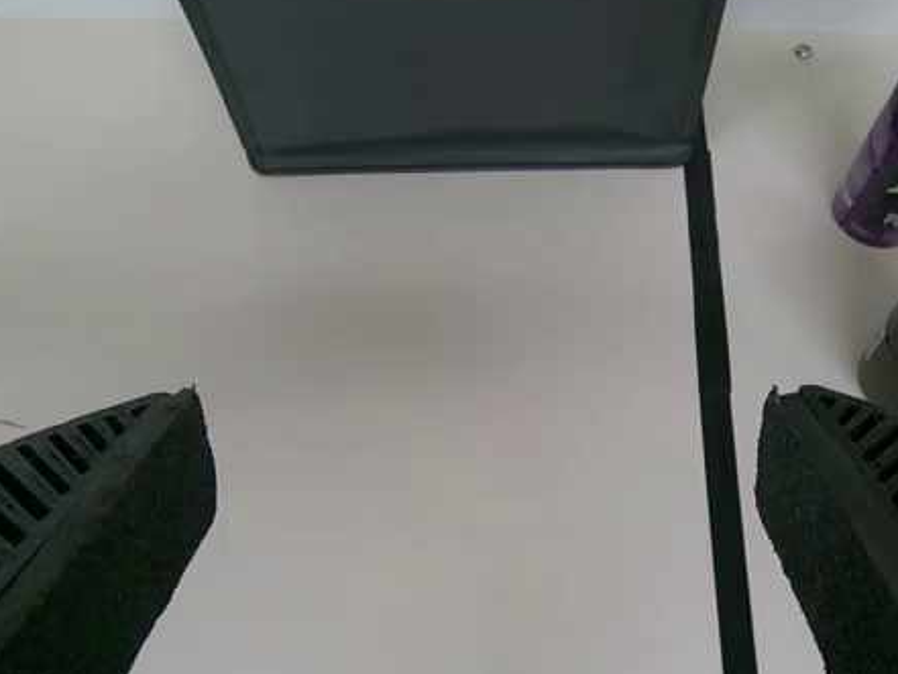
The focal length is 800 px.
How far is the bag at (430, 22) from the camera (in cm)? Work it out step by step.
Actual span ≈ 28.2 cm
Edges: (190, 22), (717, 22)
Apparent span = 717 - 190 = 527 px
Distance from the camera = focal length · actual span / apparent span = 800 · 28.2 / 527 = 42.8 cm
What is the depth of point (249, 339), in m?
0.479
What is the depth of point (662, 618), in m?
0.415
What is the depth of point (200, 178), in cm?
52.8
